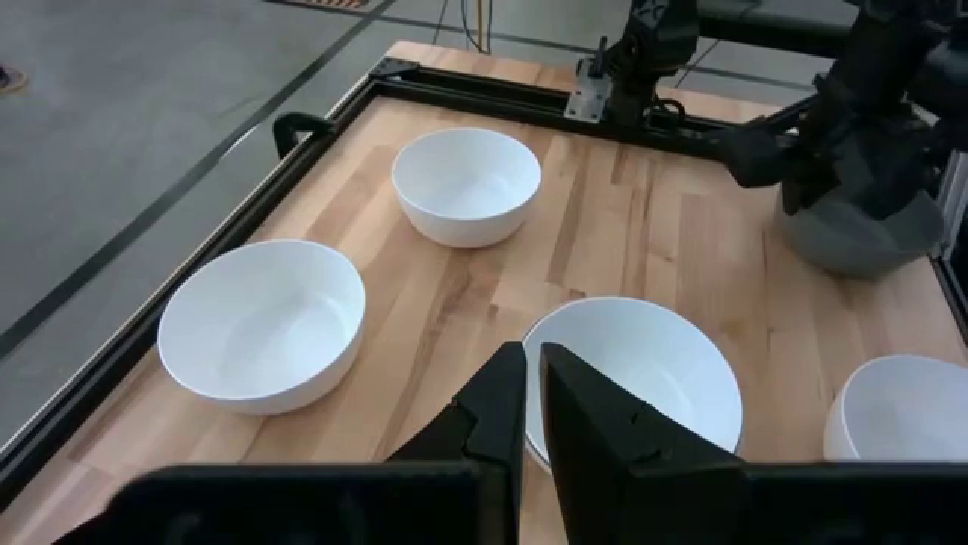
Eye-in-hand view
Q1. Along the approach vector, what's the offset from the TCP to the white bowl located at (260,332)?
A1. Close to 12 inches.

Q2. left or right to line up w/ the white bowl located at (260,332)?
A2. Left, as far as I can tell.

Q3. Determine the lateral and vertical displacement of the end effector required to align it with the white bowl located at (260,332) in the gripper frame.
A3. The gripper should go 9 inches left and 6 inches down.

